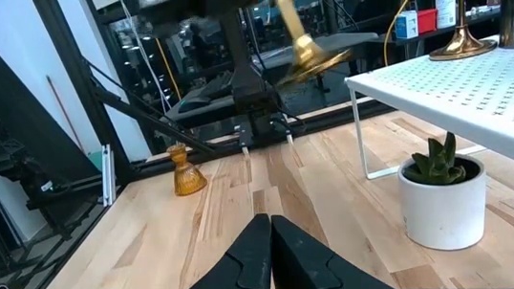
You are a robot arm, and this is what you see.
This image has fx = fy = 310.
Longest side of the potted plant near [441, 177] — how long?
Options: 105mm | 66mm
105mm

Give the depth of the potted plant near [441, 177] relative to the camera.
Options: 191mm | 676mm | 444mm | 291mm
291mm

